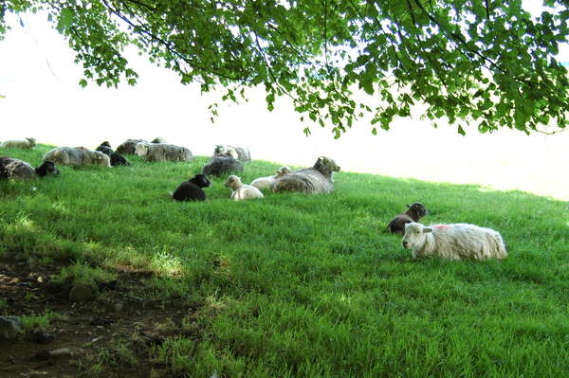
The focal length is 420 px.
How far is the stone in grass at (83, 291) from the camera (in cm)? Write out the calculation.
Opposite edges: (69, 293), (94, 292)
True size ≈ 29.0 cm
Size in the image = √((94 − 69)² + (293 − 292)²) = 25 px
Depth = focal length × true size / size in the image = 420 × 29.0 / 25 = 487.2 cm
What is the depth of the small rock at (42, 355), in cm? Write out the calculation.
Opposite edges: (34, 356), (50, 353)
True size ≈ 14.4 cm
Size in the image = √((50 − 34)² + (356 − 353)²) = 16 px
Depth = focal length × true size / size in the image = 420 × 14.4 / 16 = 378.0 cm
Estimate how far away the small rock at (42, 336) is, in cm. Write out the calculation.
Opposite edges: (31, 336), (55, 336)
True size ≈ 22.0 cm
Size in the image = 55 − 31 = 24 px
Depth = focal length × true size / size in the image = 420 × 22.0 / 24 = 385.0 cm
